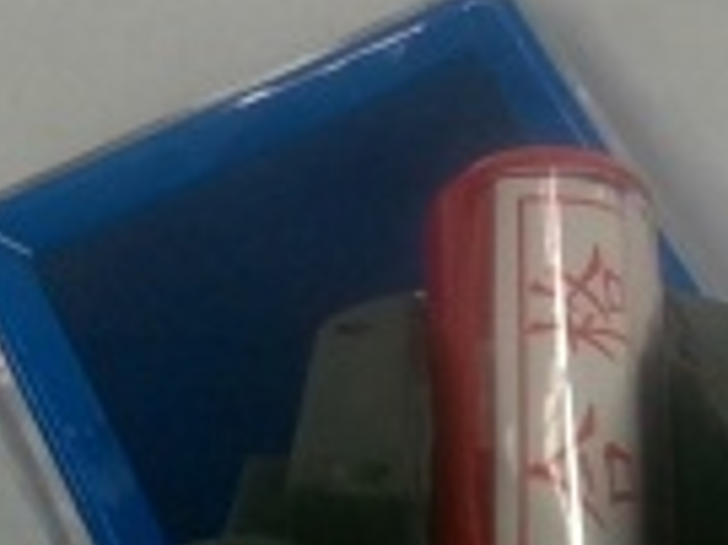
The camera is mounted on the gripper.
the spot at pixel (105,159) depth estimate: 15.6 cm.
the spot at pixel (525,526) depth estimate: 8.9 cm.
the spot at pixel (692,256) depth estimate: 17.1 cm.
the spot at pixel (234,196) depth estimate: 15.7 cm.
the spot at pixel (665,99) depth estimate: 18.0 cm.
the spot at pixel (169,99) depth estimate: 17.9 cm.
